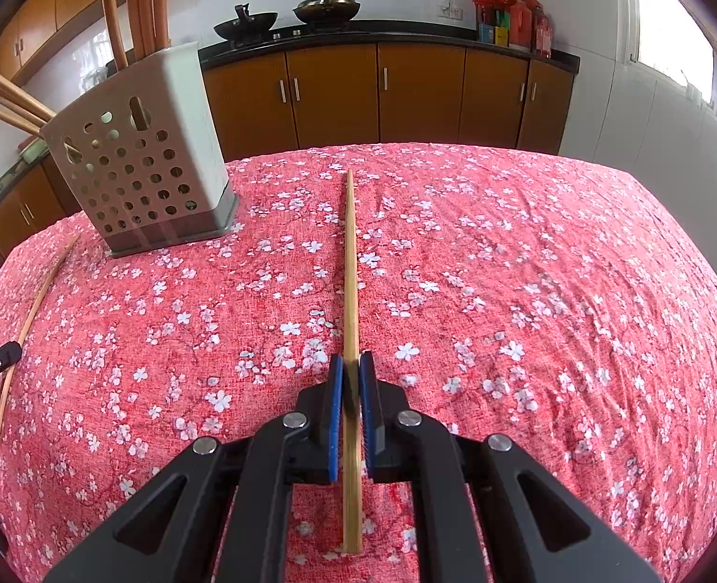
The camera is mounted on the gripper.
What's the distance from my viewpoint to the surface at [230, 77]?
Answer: About 87.1 cm
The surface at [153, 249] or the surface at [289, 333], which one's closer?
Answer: The surface at [289, 333]
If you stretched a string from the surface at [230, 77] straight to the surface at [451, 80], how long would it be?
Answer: About 96.3 cm
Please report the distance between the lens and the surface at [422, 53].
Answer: About 91.9 cm
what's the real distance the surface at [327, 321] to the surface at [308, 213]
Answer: About 9.8 cm
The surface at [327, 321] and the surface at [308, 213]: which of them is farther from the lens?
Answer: The surface at [308, 213]
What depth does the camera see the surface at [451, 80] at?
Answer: About 102.2 cm
